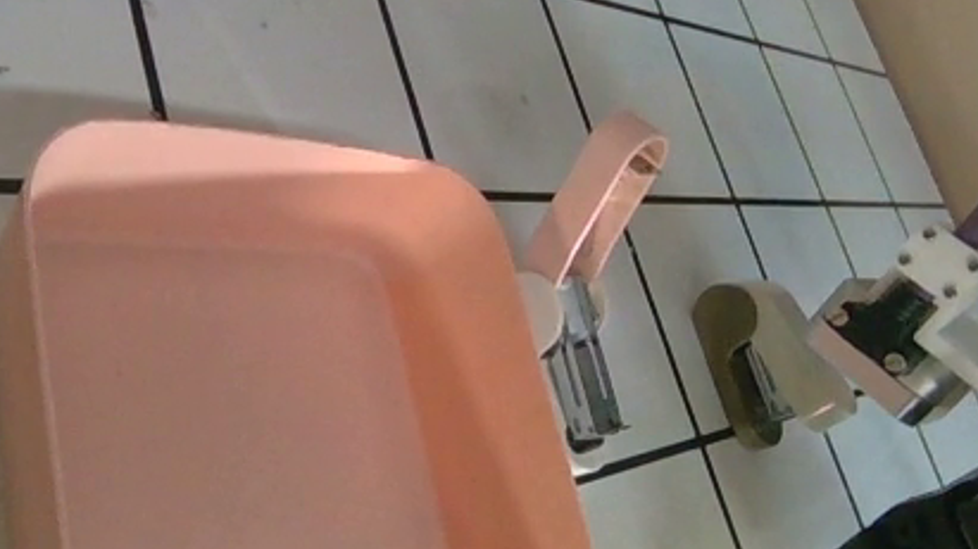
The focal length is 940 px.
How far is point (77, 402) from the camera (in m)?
0.21
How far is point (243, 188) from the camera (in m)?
0.23
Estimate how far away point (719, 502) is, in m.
0.35
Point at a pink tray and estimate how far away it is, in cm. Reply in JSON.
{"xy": [279, 417], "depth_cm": 24.1}
